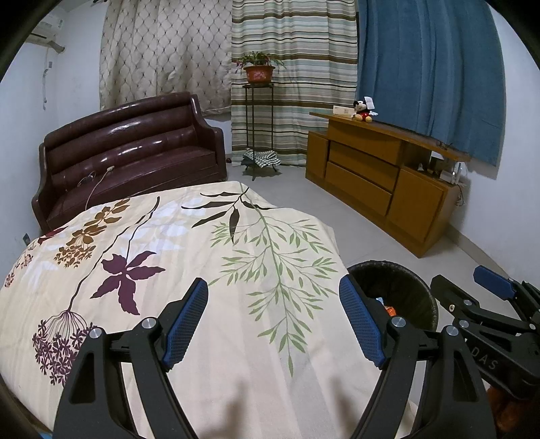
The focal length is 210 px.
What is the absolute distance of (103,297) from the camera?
208mm

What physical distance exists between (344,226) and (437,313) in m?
1.123

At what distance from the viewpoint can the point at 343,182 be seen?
1.572m

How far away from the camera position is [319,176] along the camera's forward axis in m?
1.827

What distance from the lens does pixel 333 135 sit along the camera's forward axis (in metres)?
1.466

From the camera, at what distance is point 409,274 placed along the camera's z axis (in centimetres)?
38.9

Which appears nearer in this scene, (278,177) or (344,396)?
(344,396)

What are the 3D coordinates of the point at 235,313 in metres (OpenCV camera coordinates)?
(-0.043, 0.098, 0.219)

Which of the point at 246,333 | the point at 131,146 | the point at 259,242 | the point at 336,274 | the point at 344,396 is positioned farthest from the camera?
the point at 131,146

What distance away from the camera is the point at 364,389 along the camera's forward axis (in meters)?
0.138

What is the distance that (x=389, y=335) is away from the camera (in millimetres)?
68

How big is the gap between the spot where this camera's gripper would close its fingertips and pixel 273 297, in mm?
119

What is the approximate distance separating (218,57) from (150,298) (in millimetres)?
2558

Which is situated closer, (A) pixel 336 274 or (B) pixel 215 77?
(A) pixel 336 274

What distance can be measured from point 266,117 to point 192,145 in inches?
32.76

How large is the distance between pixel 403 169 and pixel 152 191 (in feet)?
6.004

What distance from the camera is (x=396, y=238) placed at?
1.236 m

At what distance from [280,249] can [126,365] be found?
265 millimetres

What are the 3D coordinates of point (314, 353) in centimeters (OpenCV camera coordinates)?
(4.1, 12.7, 17.7)

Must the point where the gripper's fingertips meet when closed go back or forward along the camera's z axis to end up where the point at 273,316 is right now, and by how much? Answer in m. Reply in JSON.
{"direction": "forward", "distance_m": 0.086}

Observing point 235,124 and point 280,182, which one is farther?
point 235,124

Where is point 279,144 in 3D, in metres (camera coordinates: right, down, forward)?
(0.074, -0.908, 2.153)

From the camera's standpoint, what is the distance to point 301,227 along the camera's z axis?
352mm

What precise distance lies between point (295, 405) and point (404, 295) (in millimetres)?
388

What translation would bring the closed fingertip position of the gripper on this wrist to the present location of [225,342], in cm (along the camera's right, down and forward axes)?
(-5.0, 8.5, 5.8)

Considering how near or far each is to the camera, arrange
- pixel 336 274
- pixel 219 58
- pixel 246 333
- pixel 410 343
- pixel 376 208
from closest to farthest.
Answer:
1. pixel 410 343
2. pixel 246 333
3. pixel 336 274
4. pixel 376 208
5. pixel 219 58

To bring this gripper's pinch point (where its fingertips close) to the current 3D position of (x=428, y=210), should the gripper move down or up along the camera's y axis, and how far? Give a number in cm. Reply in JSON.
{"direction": "up", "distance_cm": 12.9}
